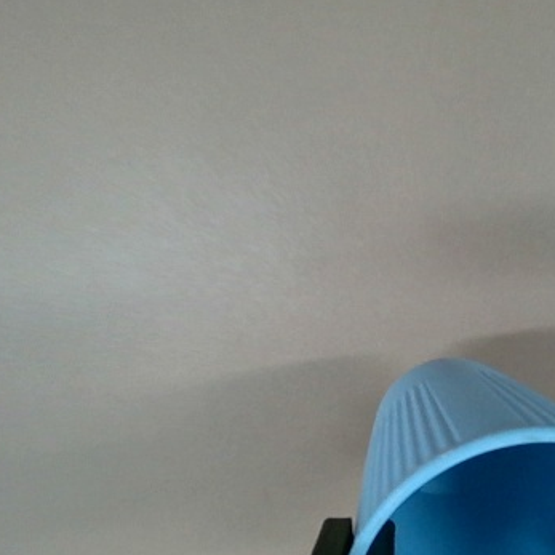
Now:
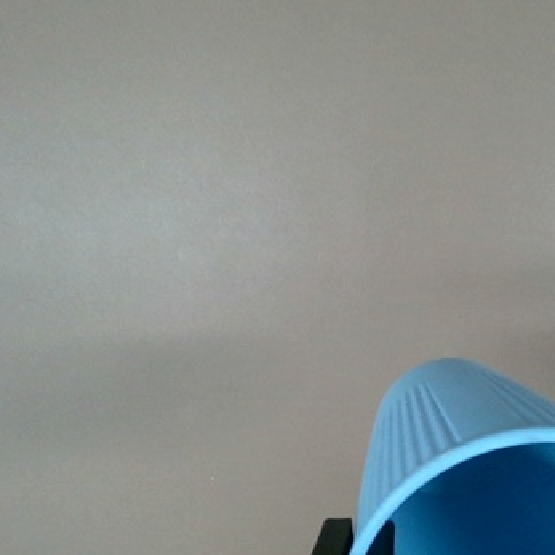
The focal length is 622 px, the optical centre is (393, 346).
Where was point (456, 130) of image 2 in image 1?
out of view
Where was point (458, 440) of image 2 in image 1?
moved
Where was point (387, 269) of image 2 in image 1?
[498, 304]
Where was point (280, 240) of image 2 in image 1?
[315, 277]
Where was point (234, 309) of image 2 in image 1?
[252, 397]
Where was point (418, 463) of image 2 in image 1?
moved
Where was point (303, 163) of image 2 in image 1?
[339, 144]
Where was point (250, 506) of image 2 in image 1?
out of view
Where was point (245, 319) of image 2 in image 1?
[272, 411]
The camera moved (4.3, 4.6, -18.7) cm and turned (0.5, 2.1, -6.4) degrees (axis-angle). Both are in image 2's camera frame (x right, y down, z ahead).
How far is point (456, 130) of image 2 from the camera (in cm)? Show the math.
Match in image 1: out of view, so can't triangulate
Depth ≈ 45.1 cm
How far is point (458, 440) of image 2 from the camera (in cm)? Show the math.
Match in image 1: it moved, so can't triangulate
Depth ≈ 13.6 cm
